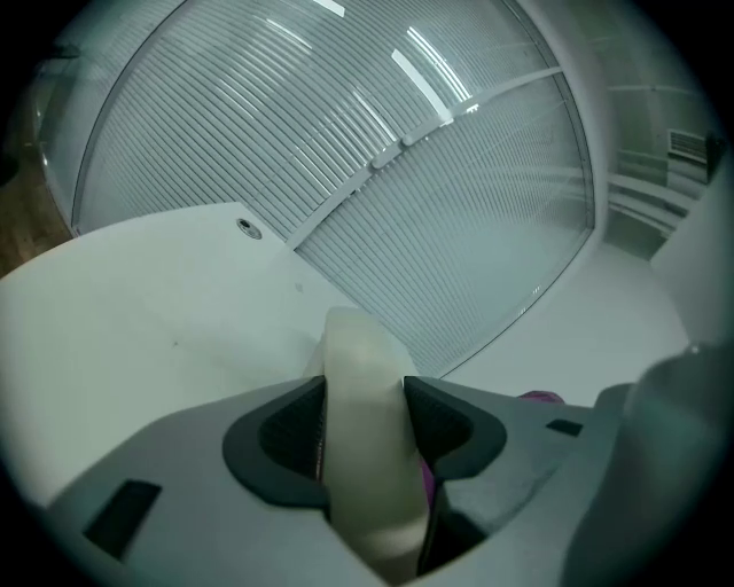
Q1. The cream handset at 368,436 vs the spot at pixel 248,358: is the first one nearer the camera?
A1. yes

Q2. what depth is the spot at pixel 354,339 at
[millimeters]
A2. 109mm

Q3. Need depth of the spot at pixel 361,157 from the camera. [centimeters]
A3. 39.8cm

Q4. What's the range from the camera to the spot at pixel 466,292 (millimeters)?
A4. 700mm

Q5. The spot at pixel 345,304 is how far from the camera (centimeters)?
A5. 53.3cm

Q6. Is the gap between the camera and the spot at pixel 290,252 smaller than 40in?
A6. yes

